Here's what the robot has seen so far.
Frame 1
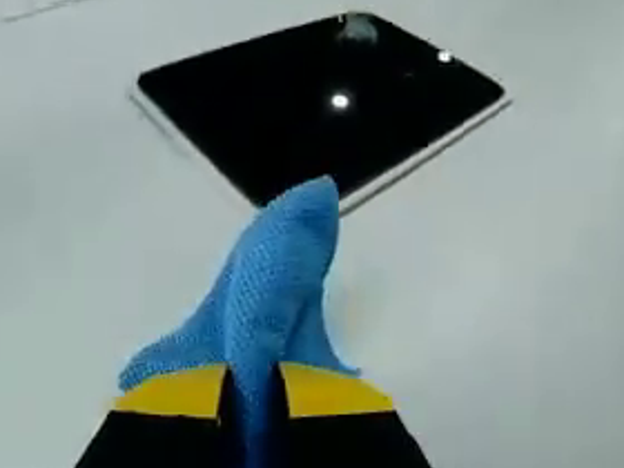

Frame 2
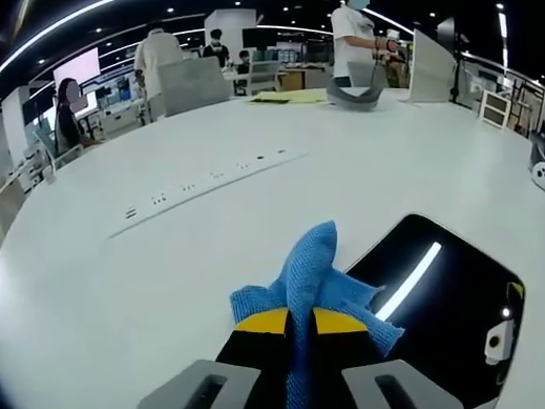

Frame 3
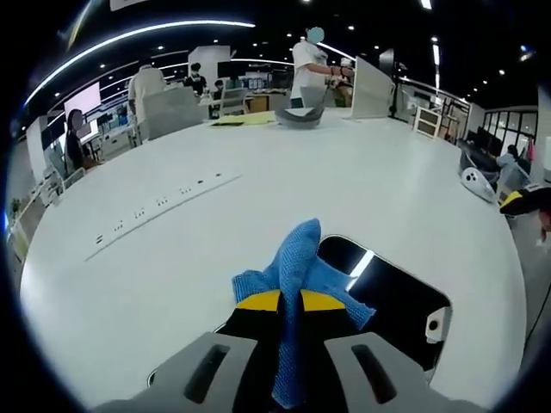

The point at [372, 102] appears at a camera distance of 90 cm.
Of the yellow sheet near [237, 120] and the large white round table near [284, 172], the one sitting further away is the yellow sheet.
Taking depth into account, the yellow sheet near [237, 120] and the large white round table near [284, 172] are 50 cm apart.
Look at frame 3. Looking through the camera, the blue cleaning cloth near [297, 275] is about 12 cm away.
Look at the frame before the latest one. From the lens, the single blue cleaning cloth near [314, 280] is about 12 cm away.
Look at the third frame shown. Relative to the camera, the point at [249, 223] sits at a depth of 20 cm.
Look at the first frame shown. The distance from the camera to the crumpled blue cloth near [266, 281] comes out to 13 cm.
